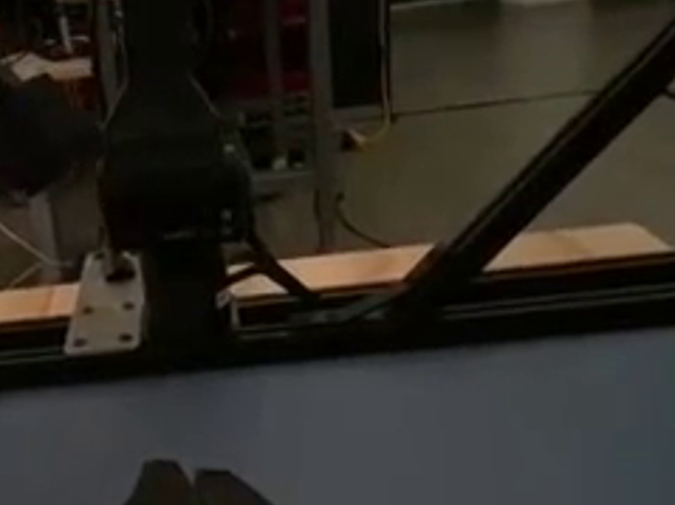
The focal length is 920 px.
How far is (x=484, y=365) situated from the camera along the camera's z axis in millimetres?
583

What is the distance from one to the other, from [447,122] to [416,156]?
0.497 metres

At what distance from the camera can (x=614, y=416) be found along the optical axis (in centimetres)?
52.5

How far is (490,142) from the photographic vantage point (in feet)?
12.747

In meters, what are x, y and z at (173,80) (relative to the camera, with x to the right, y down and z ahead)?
(-0.097, -0.101, 0.543)

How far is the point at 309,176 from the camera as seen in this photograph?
339.7 cm

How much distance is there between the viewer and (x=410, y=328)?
609mm

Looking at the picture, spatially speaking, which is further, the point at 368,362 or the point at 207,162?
the point at 368,362

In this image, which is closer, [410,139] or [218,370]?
[218,370]

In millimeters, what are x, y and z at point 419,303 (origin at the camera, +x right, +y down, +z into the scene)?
(49, 34, 612)

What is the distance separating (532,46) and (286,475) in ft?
15.945

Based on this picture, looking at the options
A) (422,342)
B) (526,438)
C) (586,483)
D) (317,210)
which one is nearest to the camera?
(586,483)

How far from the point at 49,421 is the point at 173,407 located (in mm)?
77

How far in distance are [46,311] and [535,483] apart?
0.368 metres

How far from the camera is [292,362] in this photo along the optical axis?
0.596 meters

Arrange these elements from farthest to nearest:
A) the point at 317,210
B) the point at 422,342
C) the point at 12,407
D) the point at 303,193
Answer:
the point at 303,193 > the point at 317,210 > the point at 422,342 > the point at 12,407

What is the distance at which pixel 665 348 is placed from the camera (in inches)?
23.41

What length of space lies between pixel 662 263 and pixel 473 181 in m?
2.782

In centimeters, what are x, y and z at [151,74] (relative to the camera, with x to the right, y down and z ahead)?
(-11.0, -10.4, 54.1)

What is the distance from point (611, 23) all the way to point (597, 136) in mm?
5117

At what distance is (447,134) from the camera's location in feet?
13.377

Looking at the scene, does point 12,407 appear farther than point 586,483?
Yes

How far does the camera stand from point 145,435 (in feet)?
1.691
